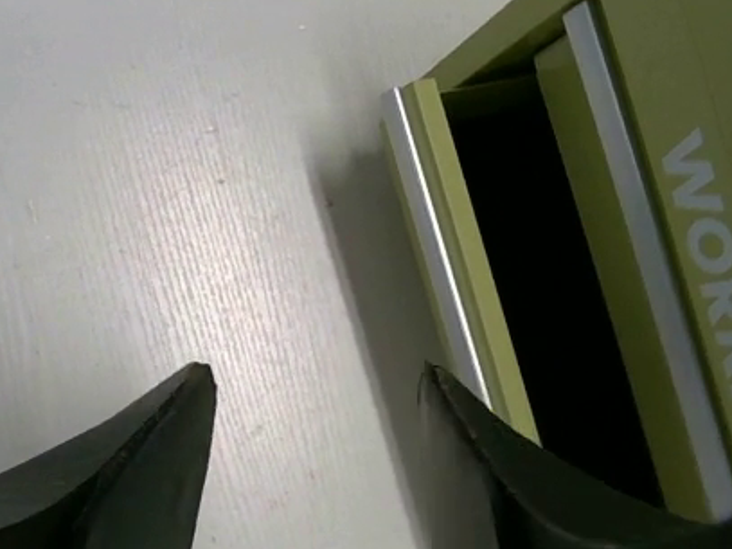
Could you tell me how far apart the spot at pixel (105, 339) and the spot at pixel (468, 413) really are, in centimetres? 22.6 cm
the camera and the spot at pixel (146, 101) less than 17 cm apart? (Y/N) N
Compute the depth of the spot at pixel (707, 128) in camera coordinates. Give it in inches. 8.3 in
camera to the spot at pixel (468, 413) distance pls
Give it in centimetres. 11.4 cm
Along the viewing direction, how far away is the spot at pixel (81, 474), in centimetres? 8.5 cm
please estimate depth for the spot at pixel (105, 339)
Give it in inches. 11.8 in
